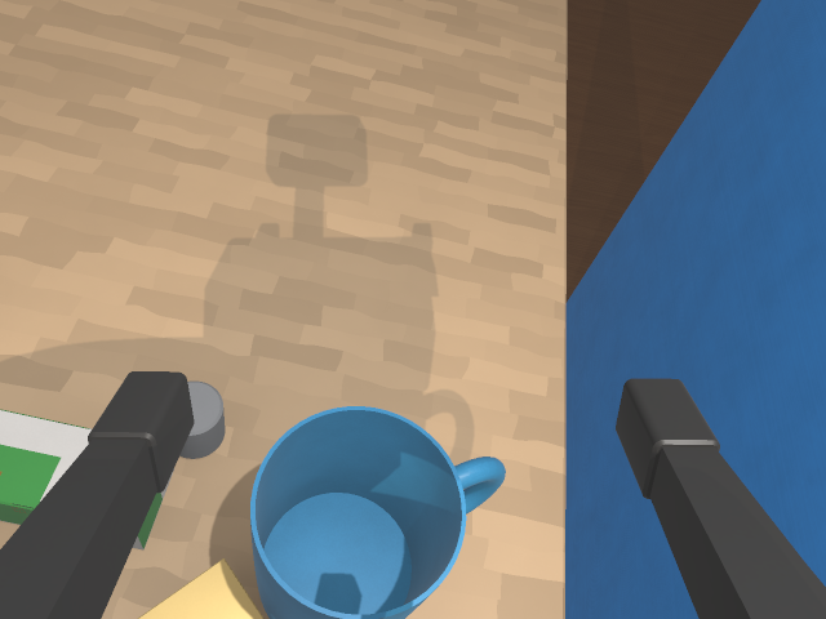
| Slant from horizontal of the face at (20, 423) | 0° |
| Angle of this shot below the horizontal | 53° |
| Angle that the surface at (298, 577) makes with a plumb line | 90° |
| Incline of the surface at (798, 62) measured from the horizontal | 90° |
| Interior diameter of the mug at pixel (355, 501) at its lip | 0.075 metres |
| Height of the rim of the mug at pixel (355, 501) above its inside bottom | 0.085 metres |
